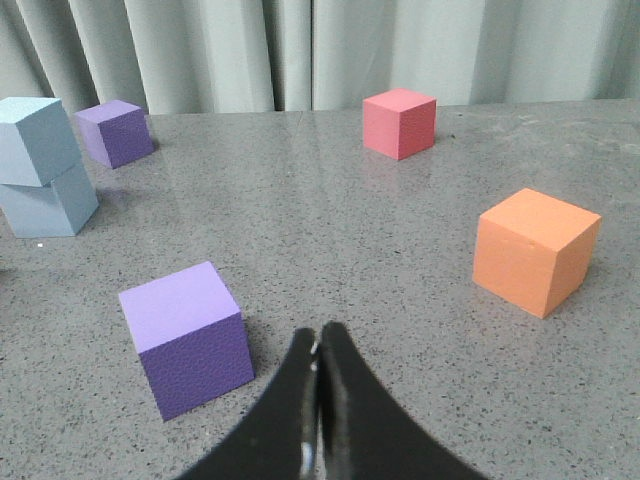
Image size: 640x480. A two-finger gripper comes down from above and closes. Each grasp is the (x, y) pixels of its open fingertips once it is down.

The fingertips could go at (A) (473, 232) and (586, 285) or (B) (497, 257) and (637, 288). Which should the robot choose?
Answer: A

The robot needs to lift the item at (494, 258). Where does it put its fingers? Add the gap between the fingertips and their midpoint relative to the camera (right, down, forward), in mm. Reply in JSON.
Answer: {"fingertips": [[470, 239], [600, 264]], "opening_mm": 89, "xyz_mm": [161, 17, 370]}

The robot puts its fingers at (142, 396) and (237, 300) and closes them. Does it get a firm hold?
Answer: Yes

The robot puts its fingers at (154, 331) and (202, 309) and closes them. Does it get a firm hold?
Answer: No

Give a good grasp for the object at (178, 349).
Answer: [[121, 364], [248, 312]]

